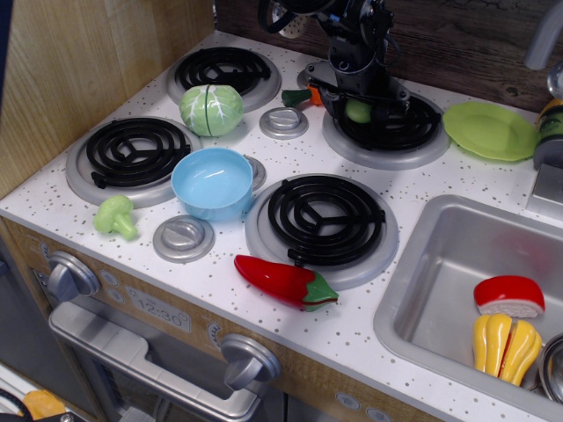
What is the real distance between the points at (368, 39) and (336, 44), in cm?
3.5
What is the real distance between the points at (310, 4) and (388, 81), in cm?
18.4
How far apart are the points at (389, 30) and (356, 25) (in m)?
0.065
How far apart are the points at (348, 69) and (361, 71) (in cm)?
1.1
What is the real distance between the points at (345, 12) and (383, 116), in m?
0.157
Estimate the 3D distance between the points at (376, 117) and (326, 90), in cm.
5.4
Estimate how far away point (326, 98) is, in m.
0.525
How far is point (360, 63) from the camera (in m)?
0.445
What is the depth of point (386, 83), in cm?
49.0
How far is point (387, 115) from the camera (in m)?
0.502
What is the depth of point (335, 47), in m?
0.442
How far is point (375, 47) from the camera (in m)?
0.432
